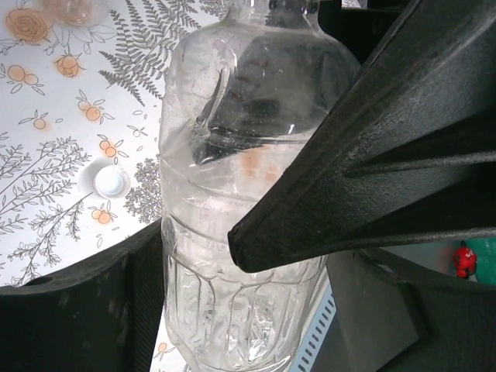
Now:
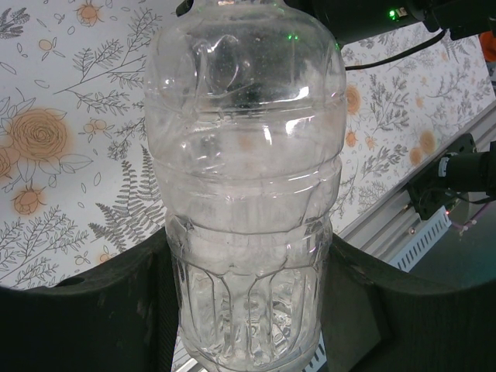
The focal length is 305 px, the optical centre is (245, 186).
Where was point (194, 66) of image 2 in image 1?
moved
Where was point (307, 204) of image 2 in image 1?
moved
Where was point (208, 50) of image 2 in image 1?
moved
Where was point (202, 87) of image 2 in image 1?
moved
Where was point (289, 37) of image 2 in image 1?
moved
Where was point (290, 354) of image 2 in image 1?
moved
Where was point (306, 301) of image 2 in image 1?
moved
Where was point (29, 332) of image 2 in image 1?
on the gripper
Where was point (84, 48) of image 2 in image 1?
out of view
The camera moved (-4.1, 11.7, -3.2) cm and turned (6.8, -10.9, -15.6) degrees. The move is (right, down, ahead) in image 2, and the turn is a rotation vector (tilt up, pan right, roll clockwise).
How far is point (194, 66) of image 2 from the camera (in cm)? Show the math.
Same point in image 1: it moved, so can't triangulate
Depth ≈ 8.5 cm
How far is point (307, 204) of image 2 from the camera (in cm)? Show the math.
Same point in image 1: it moved, so can't triangulate
Depth ≈ 9.3 cm
